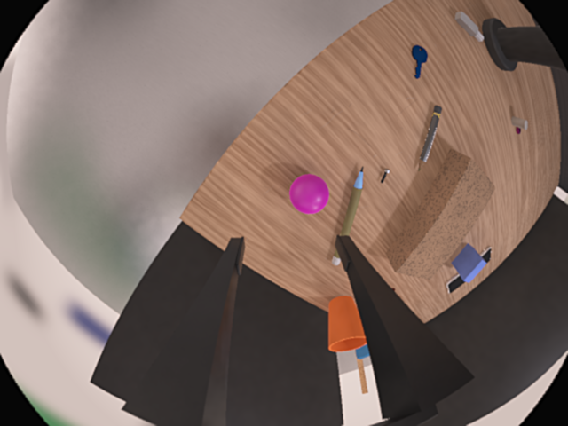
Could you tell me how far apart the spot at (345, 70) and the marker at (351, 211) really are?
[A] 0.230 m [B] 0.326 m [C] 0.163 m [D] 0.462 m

C

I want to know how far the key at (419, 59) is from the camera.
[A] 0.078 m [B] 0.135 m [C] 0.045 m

B

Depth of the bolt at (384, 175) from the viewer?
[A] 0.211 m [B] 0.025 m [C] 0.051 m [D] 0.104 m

A

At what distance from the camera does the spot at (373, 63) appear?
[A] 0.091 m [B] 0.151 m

B

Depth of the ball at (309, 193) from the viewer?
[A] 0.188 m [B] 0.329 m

A

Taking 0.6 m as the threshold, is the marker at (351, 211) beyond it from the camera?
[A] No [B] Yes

A

